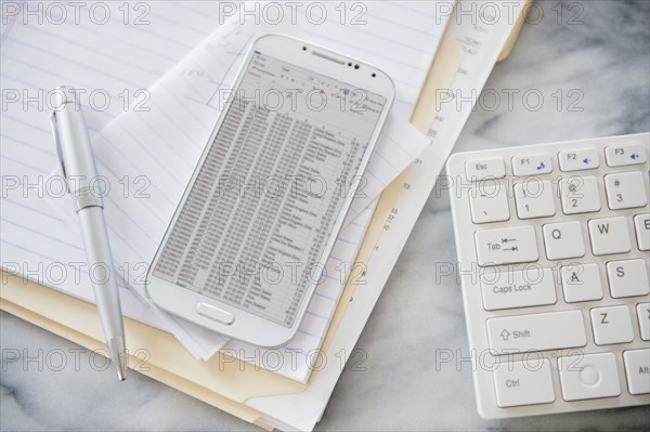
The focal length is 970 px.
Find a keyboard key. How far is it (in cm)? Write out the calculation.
Location: (536, 331)
Endpoints: (488, 335), (584, 328)
Size in pixels = sqrt((584 - 488)^2 + (335 - 328)^2) = 96 px
Actual size ≈ 3.9 cm
Distance = focal length * actual size / size in pixels = 970 * 3.9 / 96 = 39.4 cm
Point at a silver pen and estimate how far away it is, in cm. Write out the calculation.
Location: (90, 218)
Endpoints: (62, 86), (122, 378)
Size in pixels = sqrt((122 - 62)^2 + (378 - 86)^2) = 298 px
Actual size ≈ 12.8 cm
Distance = focal length * actual size / size in pixels = 970 * 12.8 / 298 = 41.7 cm
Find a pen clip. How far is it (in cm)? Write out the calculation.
Location: (59, 147)
Endpoints: (52, 112), (68, 192)
Size in pixels = sqrt((68 - 52)^2 + (192 - 112)^2) = 82 px
Actual size ≈ 3.6 cm
Distance = focal length * actual size / size in pixels = 970 * 3.6 / 82 = 42.6 cm
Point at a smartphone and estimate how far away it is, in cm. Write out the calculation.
Location: (270, 191)
Endpoints: (207, 327), (335, 52)
Size in pixels = sqrt((335 - 207)^2 + (327 - 52)^2) = 303 px
Actual size ≈ 13.2 cm
Distance = focal length * actual size / size in pixels = 970 * 13.2 / 303 = 42.3 cm
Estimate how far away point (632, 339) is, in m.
0.391
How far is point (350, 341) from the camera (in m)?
0.423
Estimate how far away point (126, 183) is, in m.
0.436
